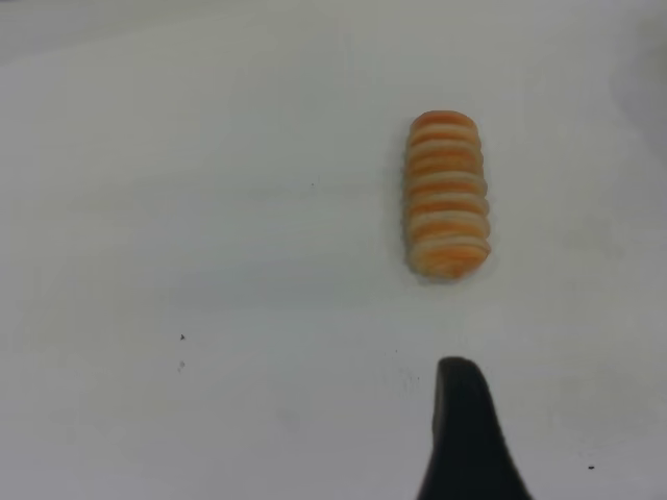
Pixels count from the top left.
In this picture, how far from the camera is the bread at (448, 229)? In cm, please. Digits only.
Answer: 47.4
how wide the bread at (448, 229) is? In cm, please. Digits only.
Answer: 6.2
